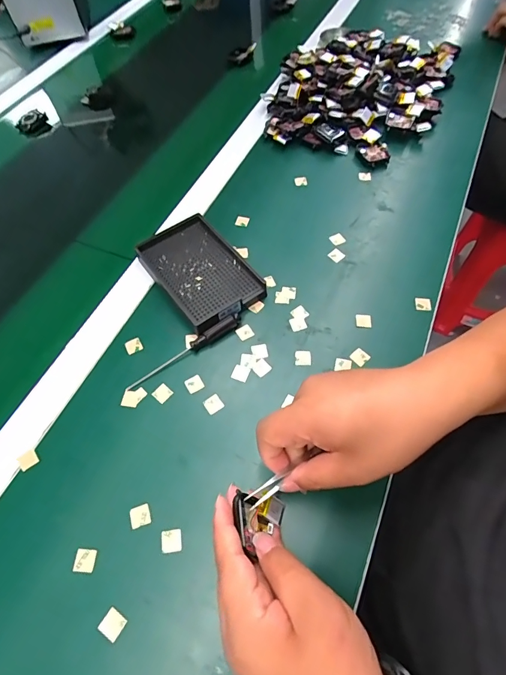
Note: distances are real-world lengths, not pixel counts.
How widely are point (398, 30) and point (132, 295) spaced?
0.723 metres

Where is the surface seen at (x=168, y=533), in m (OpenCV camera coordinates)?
(-0.068, 0.158, 0.312)

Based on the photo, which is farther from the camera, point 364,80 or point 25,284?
point 25,284

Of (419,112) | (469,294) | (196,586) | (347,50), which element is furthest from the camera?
(469,294)

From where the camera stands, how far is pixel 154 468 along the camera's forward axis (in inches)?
13.35

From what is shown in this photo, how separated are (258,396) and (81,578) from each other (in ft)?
0.662

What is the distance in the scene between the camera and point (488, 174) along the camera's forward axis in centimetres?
75.3

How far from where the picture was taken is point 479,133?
579mm

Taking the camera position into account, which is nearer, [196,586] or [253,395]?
[196,586]

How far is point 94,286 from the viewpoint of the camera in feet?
2.896

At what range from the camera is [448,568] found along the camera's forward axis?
0.275 m

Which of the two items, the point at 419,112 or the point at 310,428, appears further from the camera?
the point at 419,112

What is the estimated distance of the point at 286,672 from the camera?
21.0 centimetres

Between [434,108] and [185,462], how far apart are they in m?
0.596

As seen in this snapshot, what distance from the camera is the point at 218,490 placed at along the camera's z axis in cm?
32.9

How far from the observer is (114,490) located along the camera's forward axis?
331mm

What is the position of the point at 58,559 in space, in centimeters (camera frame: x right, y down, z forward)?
(-15.5, 17.7, 30.8)

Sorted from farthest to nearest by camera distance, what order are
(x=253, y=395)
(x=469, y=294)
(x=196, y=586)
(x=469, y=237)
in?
(x=469, y=237)
(x=469, y=294)
(x=253, y=395)
(x=196, y=586)

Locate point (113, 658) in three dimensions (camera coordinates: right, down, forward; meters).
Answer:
(-0.099, 0.227, 0.274)

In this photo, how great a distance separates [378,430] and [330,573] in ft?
0.434

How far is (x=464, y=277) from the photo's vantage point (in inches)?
42.88

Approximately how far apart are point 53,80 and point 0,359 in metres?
0.614

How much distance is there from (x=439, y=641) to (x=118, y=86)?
155.4 centimetres
